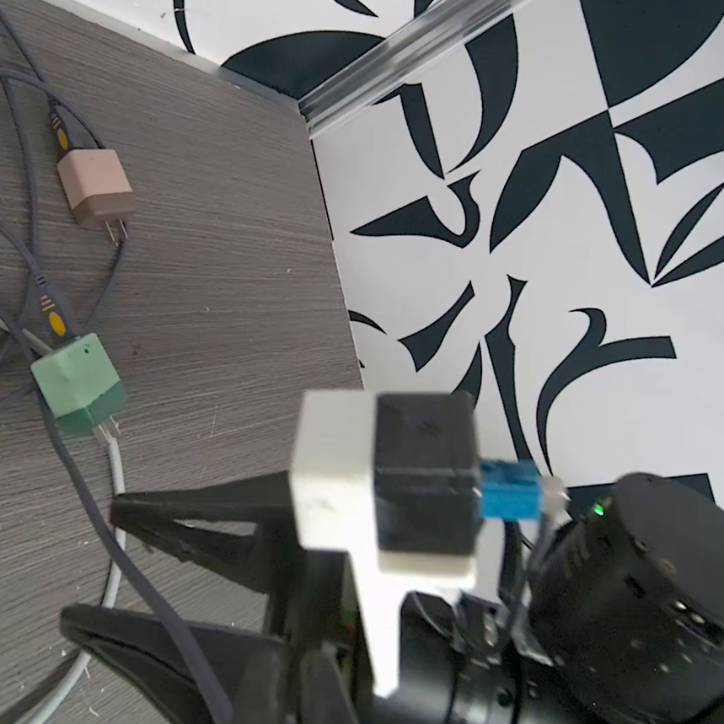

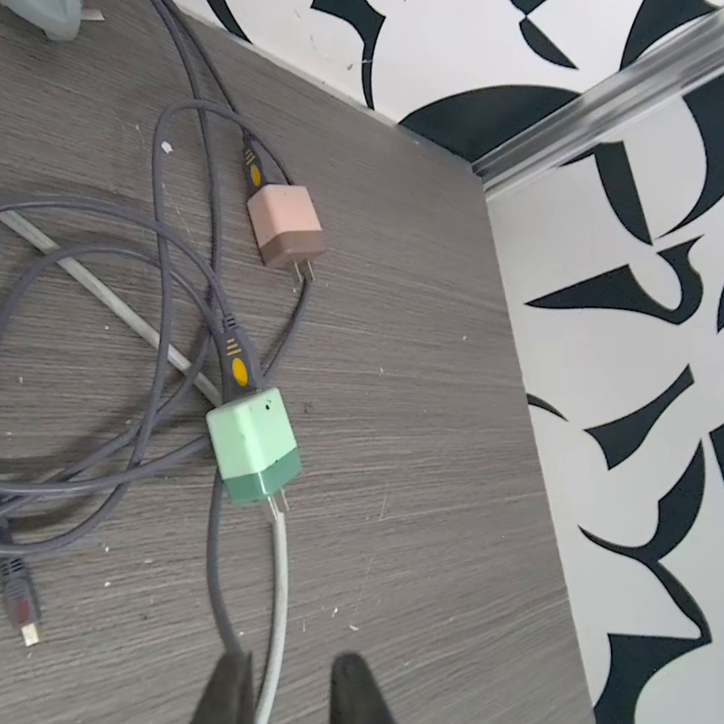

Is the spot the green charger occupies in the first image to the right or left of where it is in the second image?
left
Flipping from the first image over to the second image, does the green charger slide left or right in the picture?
right
